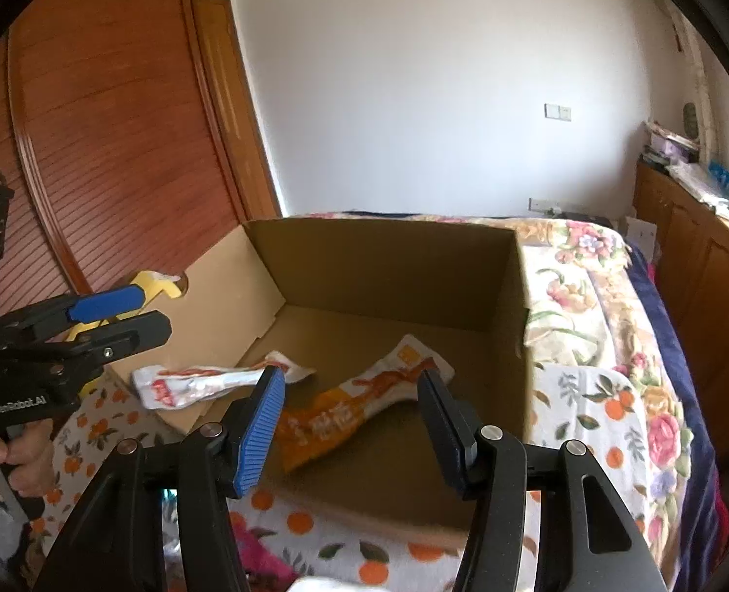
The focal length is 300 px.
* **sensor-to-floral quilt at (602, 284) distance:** 689 mm
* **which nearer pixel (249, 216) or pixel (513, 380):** pixel (513, 380)
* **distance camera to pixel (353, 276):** 324 mm
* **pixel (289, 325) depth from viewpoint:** 364 mm
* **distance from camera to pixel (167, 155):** 732 mm
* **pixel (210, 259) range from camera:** 294 mm
